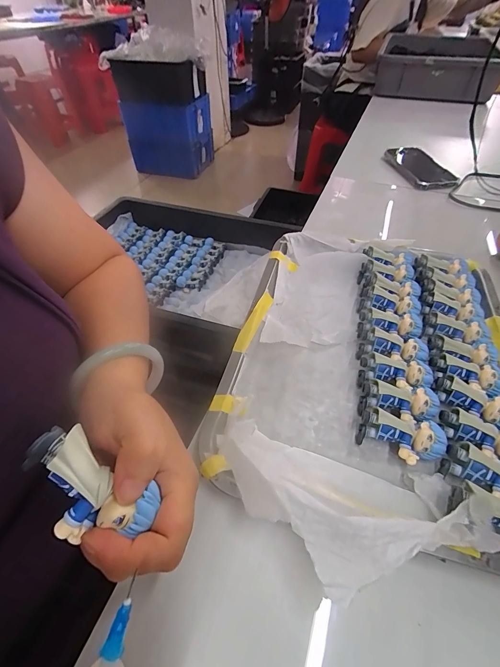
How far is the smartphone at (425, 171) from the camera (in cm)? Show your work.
Edge pixels: (392, 148), (445, 188)
True size parallel to the image plane ≈ 13.3 cm
Size in pixels = √((445 − 392)² + (188 − 148)²) = 66 px
Focal length ≈ 320 px
Distance = focal length × true size / size in pixels = 320 × 13.3 / 66 = 64.5 cm
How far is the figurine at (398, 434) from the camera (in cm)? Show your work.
Edge pixels: (357, 428), (446, 451)
True size parallel to the image plane ≈ 7.1 cm
Size in pixels = √((446 − 357)² + (451 − 428)²) = 92 px
Distance = focal length × true size / size in pixels = 320 × 7.1 / 92 = 24.7 cm
